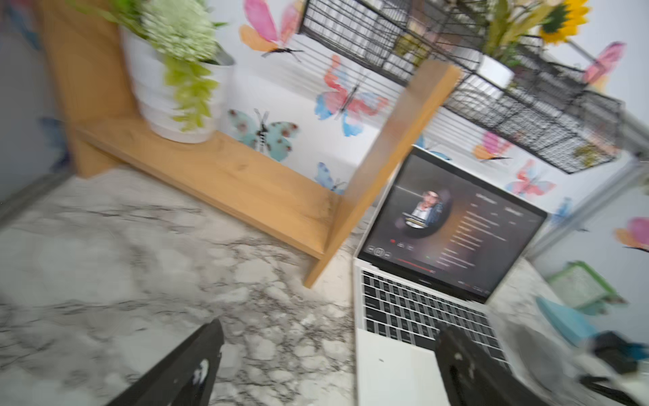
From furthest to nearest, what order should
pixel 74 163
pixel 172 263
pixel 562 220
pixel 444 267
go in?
1. pixel 562 220
2. pixel 444 267
3. pixel 74 163
4. pixel 172 263

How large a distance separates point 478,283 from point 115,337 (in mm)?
561

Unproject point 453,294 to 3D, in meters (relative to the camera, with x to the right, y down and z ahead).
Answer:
(0.252, 0.163, 0.456)

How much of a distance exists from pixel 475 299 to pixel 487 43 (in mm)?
433

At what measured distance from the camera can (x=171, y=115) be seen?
289 mm

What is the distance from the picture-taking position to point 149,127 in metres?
0.316

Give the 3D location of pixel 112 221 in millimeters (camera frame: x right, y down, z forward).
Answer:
(-275, 17, 289)

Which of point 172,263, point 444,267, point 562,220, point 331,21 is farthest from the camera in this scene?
point 562,220

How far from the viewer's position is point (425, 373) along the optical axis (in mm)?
308

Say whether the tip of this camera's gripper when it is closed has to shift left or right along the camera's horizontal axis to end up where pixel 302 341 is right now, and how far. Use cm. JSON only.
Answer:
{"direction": "left", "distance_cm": 3.2}

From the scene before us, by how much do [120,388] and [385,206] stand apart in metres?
0.347

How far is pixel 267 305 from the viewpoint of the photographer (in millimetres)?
294

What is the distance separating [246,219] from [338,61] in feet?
1.070

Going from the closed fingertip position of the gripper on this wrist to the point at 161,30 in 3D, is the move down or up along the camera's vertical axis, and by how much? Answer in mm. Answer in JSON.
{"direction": "up", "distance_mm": 210}

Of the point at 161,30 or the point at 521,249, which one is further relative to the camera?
the point at 521,249

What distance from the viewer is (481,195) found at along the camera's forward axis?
380 millimetres

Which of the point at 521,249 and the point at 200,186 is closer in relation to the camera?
the point at 200,186

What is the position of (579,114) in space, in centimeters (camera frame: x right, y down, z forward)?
(53.4, -18.4, 48.0)

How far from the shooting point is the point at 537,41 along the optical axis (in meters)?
0.390

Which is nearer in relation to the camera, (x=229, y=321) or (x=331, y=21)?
(x=229, y=321)

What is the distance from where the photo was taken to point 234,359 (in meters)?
0.240

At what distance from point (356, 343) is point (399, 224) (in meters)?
0.178

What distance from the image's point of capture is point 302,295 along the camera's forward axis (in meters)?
0.325

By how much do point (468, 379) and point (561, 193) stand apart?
2.791 feet

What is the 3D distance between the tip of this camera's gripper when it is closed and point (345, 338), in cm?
24.0

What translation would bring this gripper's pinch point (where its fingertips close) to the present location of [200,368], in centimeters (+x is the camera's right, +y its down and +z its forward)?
(-4.7, 0.6, -1.1)

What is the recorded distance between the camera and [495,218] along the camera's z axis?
39.9 cm
